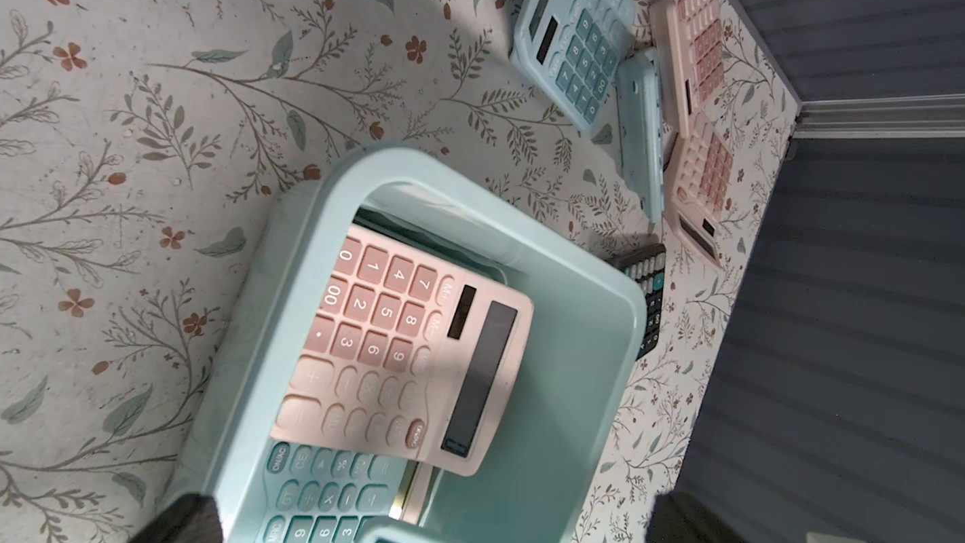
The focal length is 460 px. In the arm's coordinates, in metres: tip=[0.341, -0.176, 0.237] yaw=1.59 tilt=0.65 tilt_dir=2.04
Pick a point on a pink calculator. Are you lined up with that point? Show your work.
Pink calculator: at (412, 351)
Going straight down, the gripper lands at: (300, 373)
Gap right in the image ≈ 0.092 m
Gap up in the image ≈ -0.040 m (as if seen from straight overhead; perspective puts the point's pixel above the landing spot)
Image right, in the arm's axes = (cos(yaw), sin(yaw)) = (cos(1.59), sin(1.59)) = (-0.019, 1.000)
Image up, in the arm's axes = (-sin(yaw), cos(yaw)) = (-1.000, -0.019)
Move = gap right × image right + gap up × image up = 0.092 × (-0.019, 1.000) + (-0.040) × (-1.000, -0.019) = (0.038, 0.093) m
Target = tip + move = (0.341, -0.176) + (0.038, 0.093) = (0.379, -0.083) m
Length of the move = √(0.038² + 0.093²) = 0.100 m
Lined up (within 0.02 m)? 0.100 ≥ 0.02, so no
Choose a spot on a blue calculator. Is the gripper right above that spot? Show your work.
Blue calculator: at (322, 490)
Going straight down, the gripper lands at: (300, 373)
Gap right in the image ≈ 0.041 m
Gap up in the image ≈ -0.122 m
Image right, in the arm's axes = (cos(yaw), sin(yaw)) = (cos(1.59), sin(1.59)) = (-0.019, 1.000)
Image up, in the arm's axes = (-sin(yaw), cos(yaw)) = (-1.000, -0.019)
Move = gap right × image right + gap up × image up = 0.041 × (-0.019, 1.000) + (-0.122) × (-1.000, -0.019) = (0.121, 0.043) m
Target = tip + move = (0.341, -0.176) + (0.121, 0.043) = (0.462, -0.133) m
Length of the move = √(0.121² + 0.043²) = 0.128 m
Lined up (within 0.02 m)? 0.128 ≥ 0.02, so no
